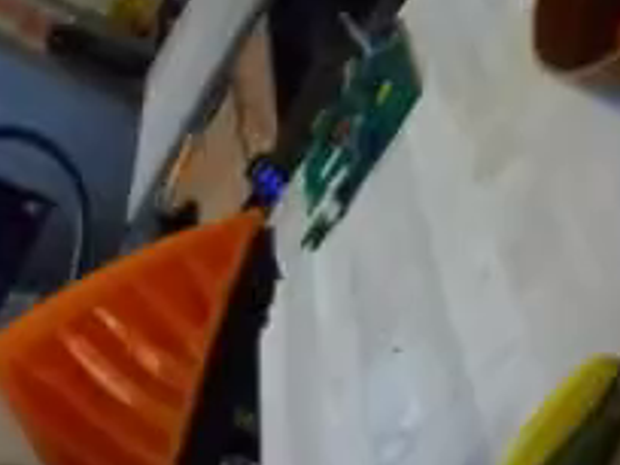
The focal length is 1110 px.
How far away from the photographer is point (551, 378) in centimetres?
51.8

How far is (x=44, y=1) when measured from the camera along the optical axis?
11.047ft

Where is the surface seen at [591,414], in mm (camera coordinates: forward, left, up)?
(443, -114, -75)

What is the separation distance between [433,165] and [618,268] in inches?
10.83

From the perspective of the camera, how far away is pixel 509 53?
0.73 meters

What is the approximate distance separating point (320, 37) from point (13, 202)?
31.57 inches

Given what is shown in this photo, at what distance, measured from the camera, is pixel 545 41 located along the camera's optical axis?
0.45m

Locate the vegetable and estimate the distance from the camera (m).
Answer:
[560, 445], 0.443 m

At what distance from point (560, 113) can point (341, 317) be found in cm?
24.7

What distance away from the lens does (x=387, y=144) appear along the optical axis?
2.862 feet

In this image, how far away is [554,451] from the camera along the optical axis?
443mm

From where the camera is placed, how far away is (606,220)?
1.746 ft

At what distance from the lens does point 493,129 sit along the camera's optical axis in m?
0.70

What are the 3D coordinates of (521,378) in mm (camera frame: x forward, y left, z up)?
(541, -104, -72)
